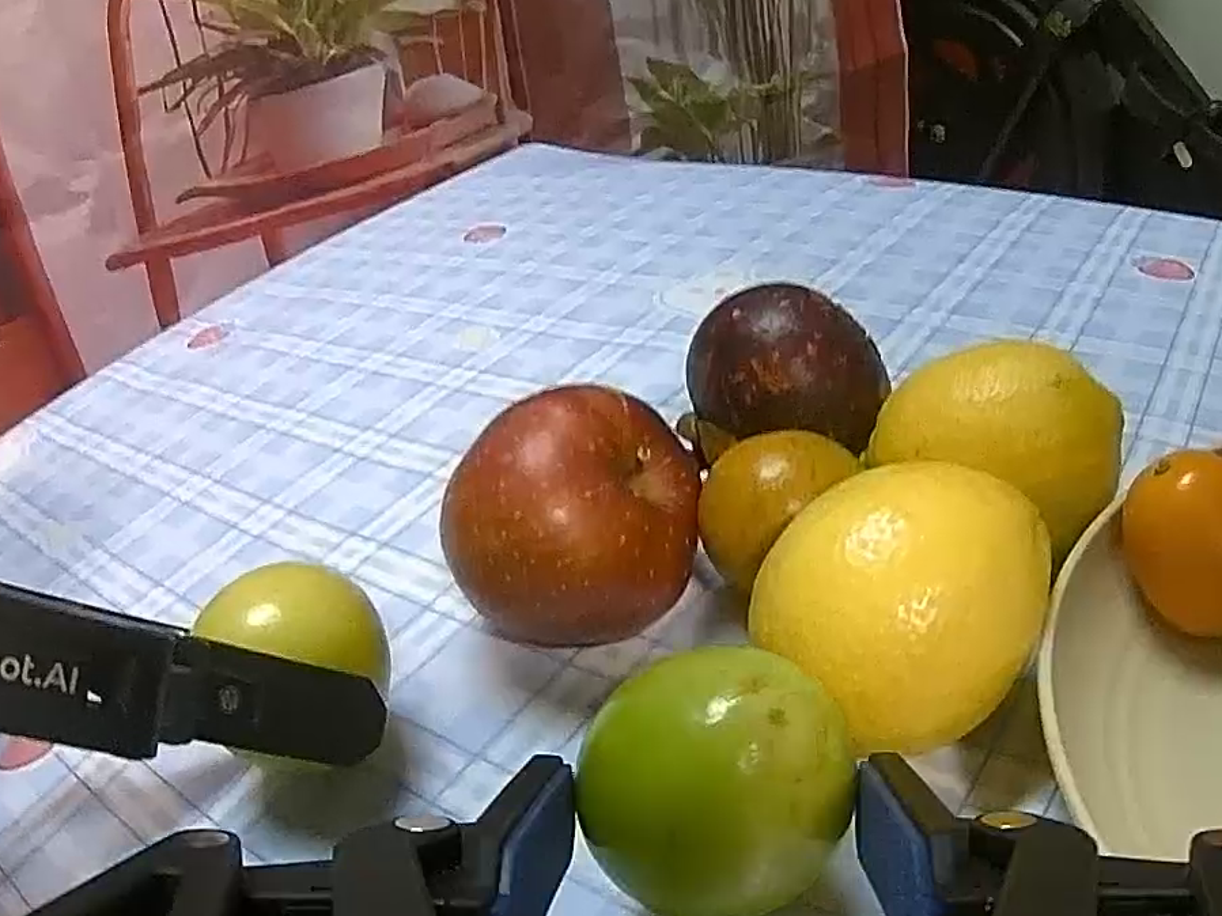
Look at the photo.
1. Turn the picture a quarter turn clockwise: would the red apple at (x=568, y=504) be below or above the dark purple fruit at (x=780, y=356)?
above
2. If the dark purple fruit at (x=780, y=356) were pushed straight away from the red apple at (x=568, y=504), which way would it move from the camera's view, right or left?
right
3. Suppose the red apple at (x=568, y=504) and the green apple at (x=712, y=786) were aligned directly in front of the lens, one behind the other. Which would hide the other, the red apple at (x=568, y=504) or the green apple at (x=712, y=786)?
the green apple
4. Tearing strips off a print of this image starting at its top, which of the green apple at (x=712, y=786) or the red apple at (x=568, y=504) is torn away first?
the red apple
